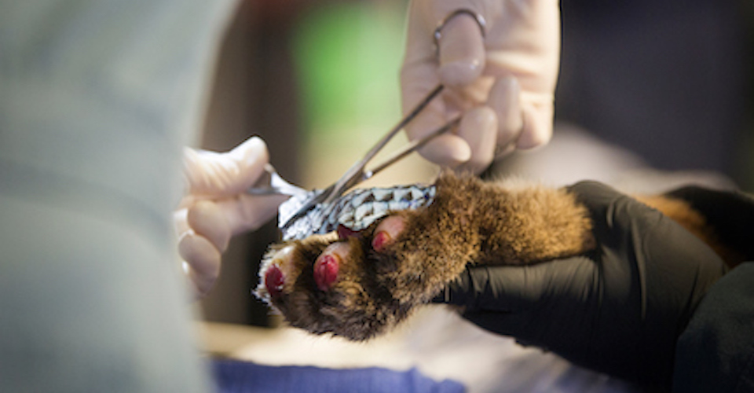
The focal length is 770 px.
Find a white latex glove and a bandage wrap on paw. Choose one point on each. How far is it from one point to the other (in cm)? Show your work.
White latex glove: at (220, 206), depth ≈ 43.5 cm
Bandage wrap on paw: at (350, 210), depth ≈ 39.0 cm
Gap in the image plane ≈ 7.5 cm
Depth gap = 43.5 − 39.0 = 4.5 cm
Straight-line distance = √(gap in the image plane² + depth gap²) = √(7.5² + 4.5²) = 8.7 cm
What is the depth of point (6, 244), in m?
0.219
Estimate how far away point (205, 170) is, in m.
0.425
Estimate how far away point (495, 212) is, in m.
0.397
